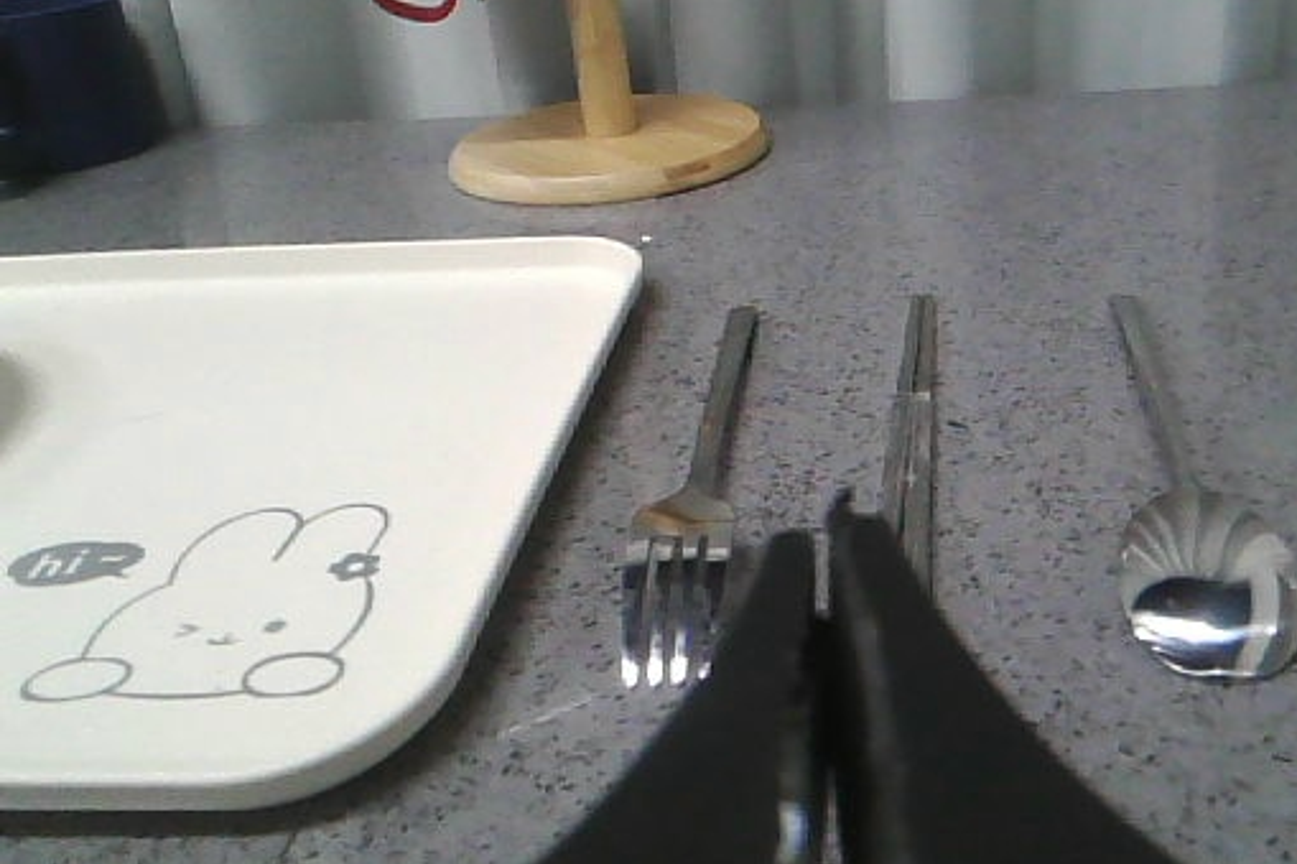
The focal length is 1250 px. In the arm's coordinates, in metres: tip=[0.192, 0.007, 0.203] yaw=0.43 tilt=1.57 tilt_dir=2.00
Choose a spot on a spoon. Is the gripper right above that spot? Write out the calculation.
Spoon: at (1198, 572)
Where the gripper would land: below the image
Gap right in the image ≈ 0.070 m
Gap up in the image ≈ 0.129 m
Image right, in the arm's axes = (cos(yaw), sin(yaw)) = (cos(0.43), sin(0.43)) = (0.909, 0.417)
Image up, in the arm's axes = (-sin(yaw), cos(yaw)) = (-0.417, 0.909)
Move = gap right · image right + gap up · image up = 0.070 · (0.909, 0.417) + 0.129 · (-0.417, 0.909) = (0.010, 0.146) m
Goal = tip + move = (0.192, 0.007) + (0.010, 0.146) = (0.202, 0.153) m
Length of the move = √(0.010² + 0.146²) = 0.146 m
Lined up (within 0.02 m)? 0.146 ≥ 0.02, so no
